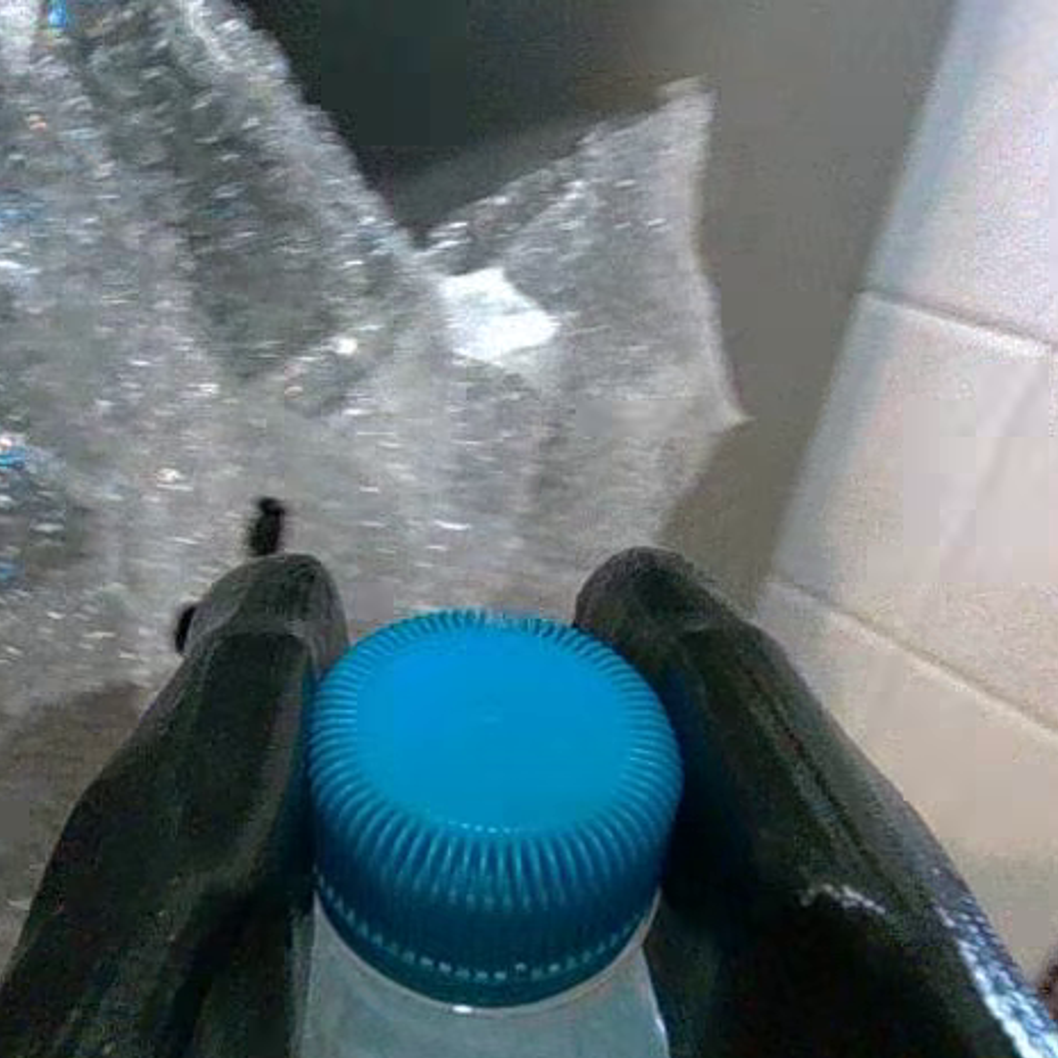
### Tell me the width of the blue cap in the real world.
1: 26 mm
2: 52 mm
1

